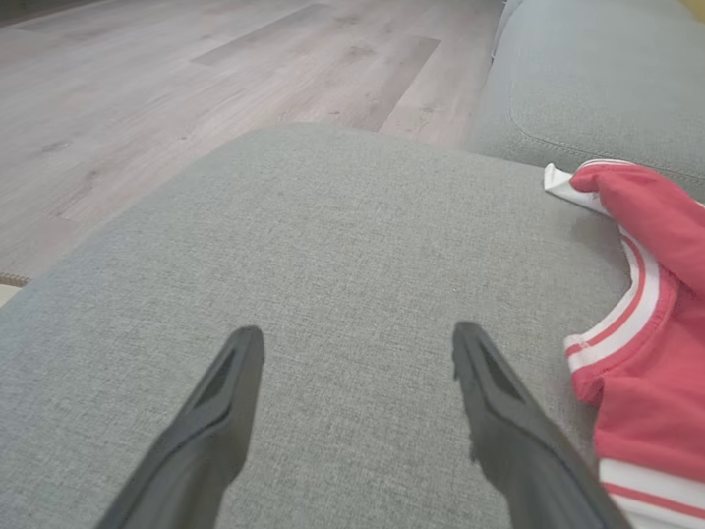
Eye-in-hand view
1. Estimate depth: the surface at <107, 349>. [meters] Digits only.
0.222
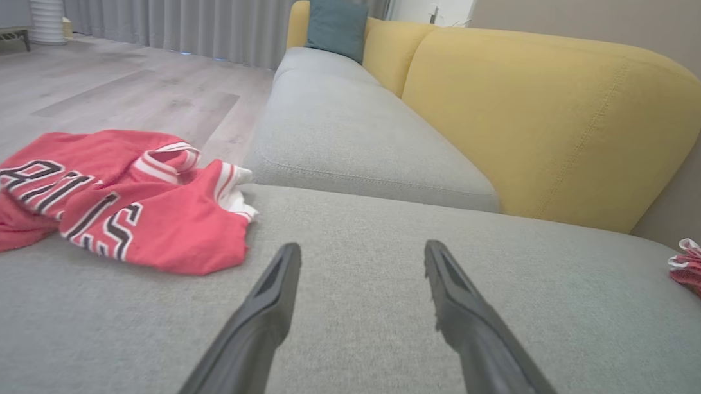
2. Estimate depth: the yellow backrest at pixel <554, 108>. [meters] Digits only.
0.642
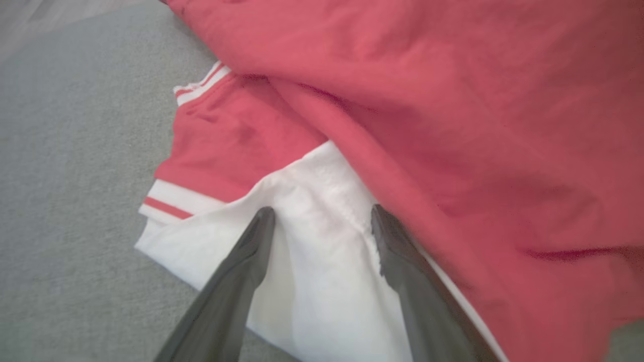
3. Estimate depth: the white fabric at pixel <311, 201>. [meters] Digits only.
0.102
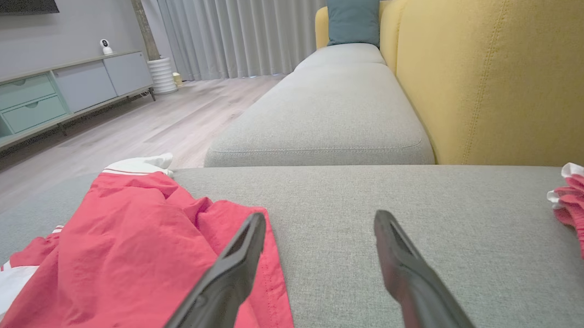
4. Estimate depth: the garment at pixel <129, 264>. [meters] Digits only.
0.245
